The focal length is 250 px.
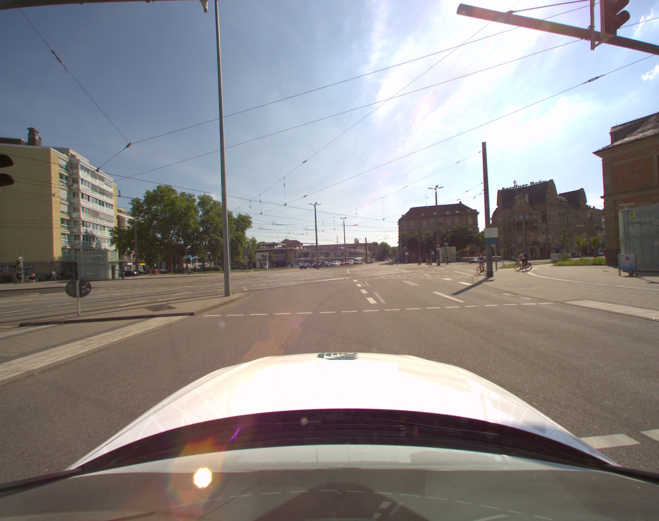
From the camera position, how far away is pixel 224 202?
10832 millimetres

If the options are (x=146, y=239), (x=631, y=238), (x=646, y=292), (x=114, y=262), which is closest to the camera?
(x=646, y=292)

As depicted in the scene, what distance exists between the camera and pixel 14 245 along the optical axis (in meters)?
41.2

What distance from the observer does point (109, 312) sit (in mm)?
8000

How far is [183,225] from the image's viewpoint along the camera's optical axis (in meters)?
53.7

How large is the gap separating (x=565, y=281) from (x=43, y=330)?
69.9 ft

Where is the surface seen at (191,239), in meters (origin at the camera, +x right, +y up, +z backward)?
(-32.37, 4.45, -55.98)

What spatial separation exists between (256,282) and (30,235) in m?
50.4

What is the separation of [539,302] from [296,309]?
8.44 metres

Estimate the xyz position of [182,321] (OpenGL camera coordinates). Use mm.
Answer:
(-4117, -1670, -6718)

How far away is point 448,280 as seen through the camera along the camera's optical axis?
57.1ft

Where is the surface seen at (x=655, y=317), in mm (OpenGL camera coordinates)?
(8017, -1441, -6161)

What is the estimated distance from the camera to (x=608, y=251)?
2339 centimetres

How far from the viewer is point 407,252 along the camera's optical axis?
235ft

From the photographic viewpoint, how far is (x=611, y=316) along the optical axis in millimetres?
6421

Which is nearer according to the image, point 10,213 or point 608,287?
point 608,287

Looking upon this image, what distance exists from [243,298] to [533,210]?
3830 inches

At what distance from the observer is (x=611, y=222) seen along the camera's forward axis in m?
23.2

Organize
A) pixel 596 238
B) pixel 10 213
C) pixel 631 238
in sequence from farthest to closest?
pixel 596 238, pixel 10 213, pixel 631 238

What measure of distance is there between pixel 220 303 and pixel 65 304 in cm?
835

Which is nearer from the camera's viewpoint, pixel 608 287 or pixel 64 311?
pixel 64 311

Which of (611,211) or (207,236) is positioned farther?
(207,236)

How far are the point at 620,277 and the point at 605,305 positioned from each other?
359 inches
